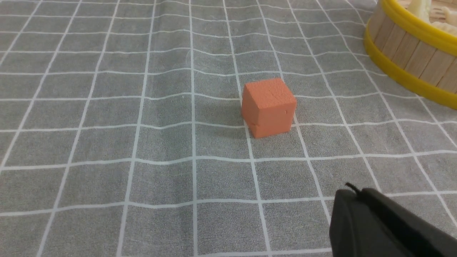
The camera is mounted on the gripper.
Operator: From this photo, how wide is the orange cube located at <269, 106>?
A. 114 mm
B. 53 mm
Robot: B
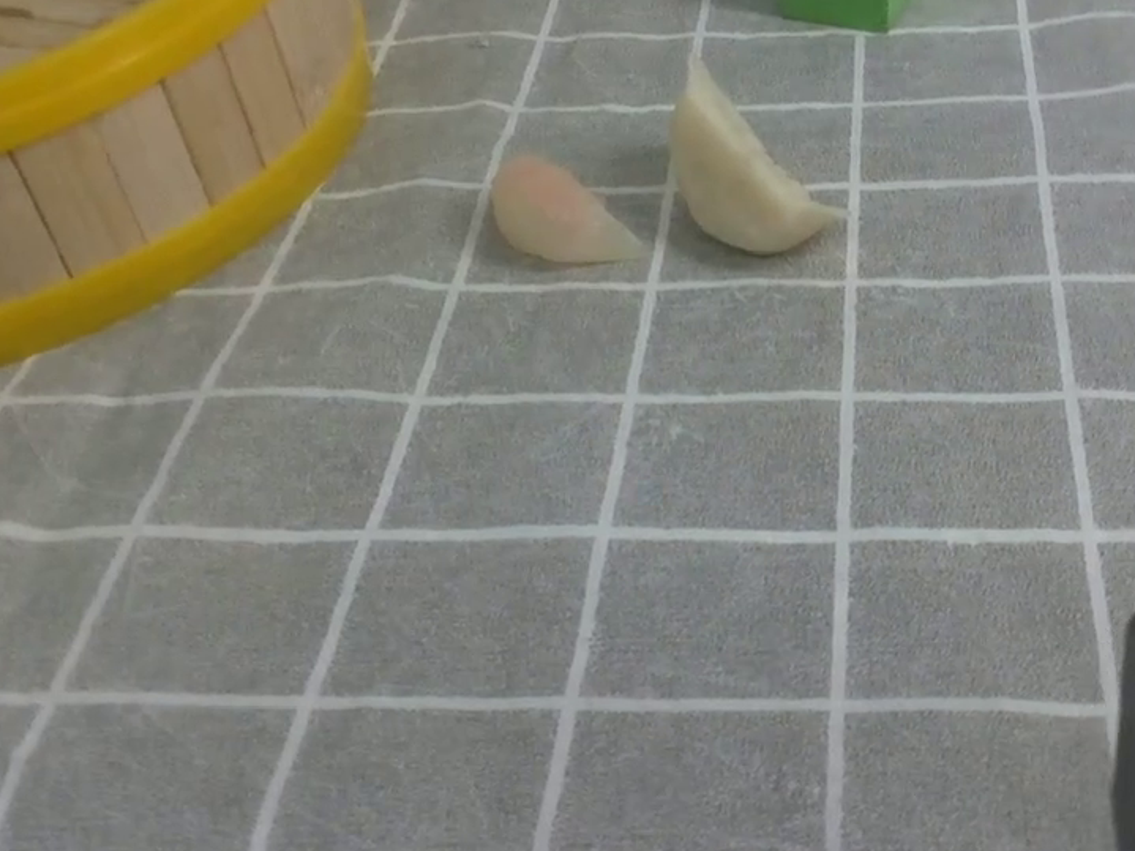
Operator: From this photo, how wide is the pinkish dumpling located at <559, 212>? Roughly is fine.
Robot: 22 mm
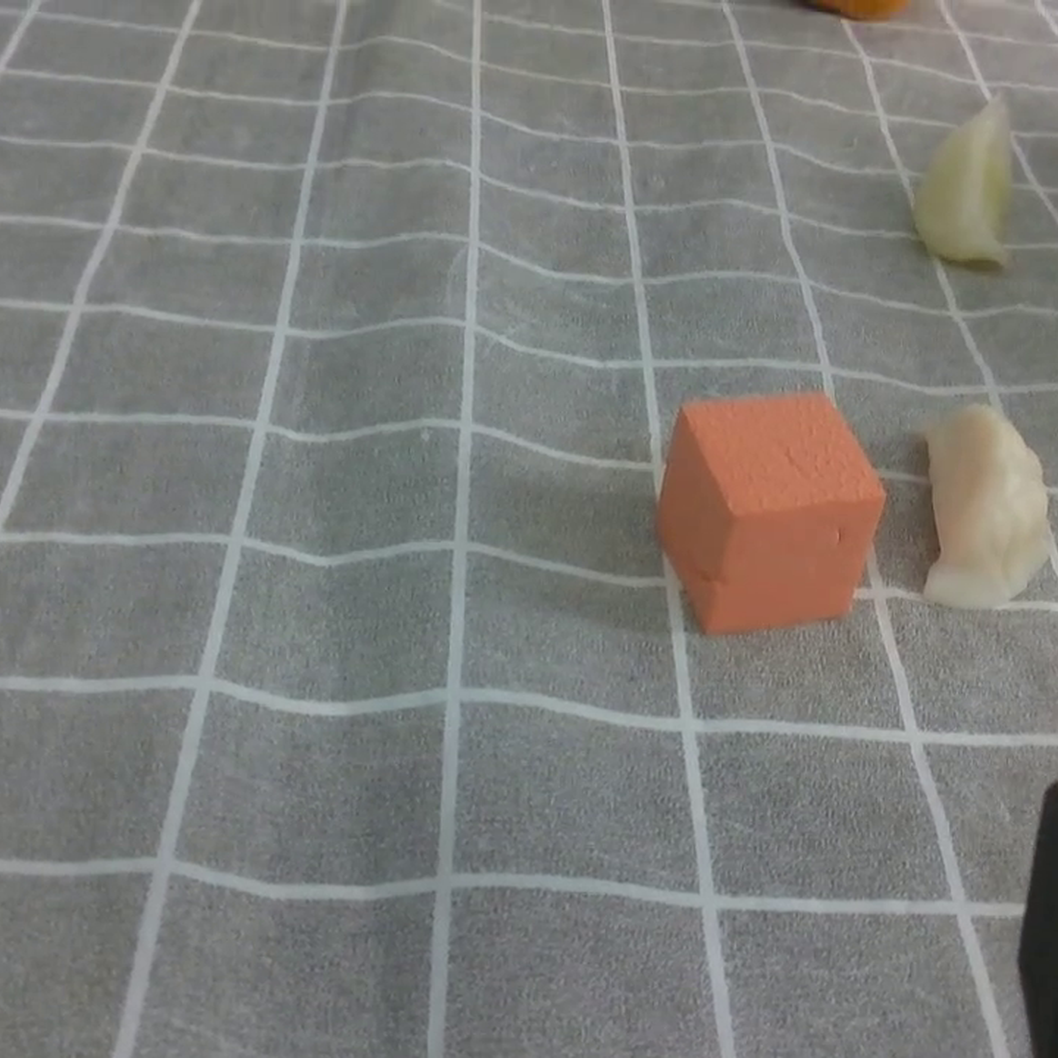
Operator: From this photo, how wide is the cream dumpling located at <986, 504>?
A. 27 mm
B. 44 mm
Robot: A
